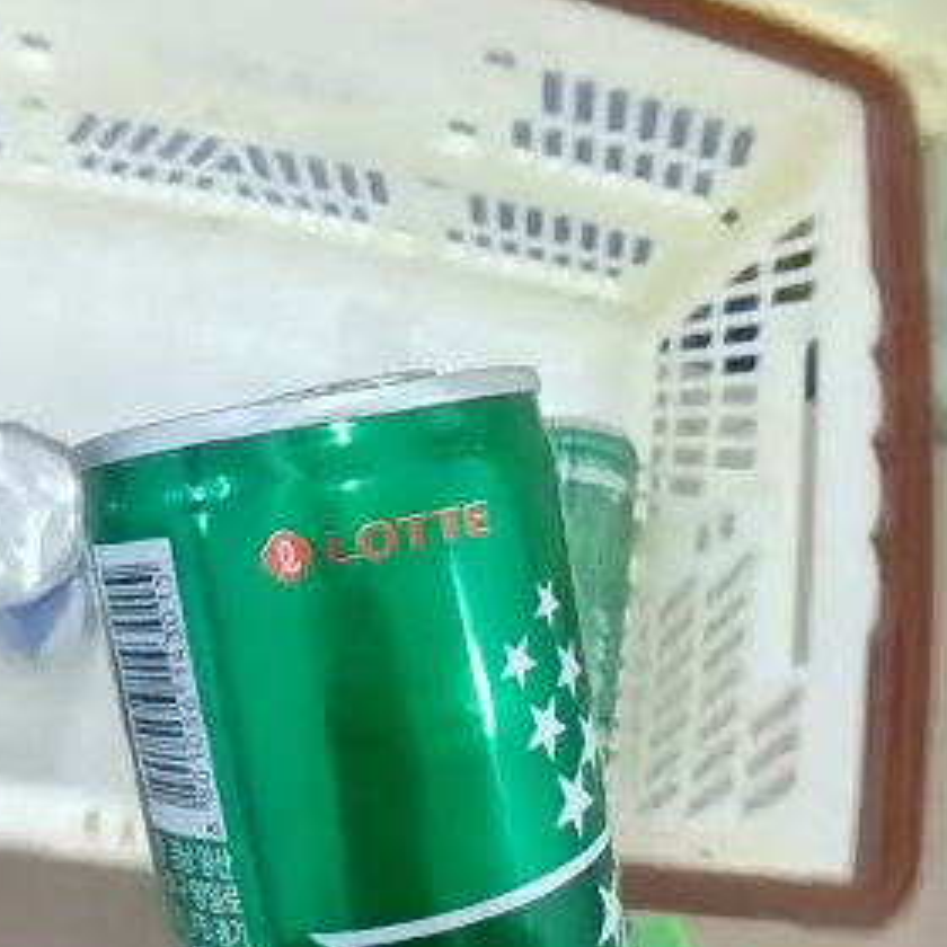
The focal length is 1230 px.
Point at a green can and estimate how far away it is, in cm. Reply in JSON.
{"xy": [329, 573], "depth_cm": 10.5}
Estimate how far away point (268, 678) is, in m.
0.107
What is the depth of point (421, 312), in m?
0.493
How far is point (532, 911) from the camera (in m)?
0.112
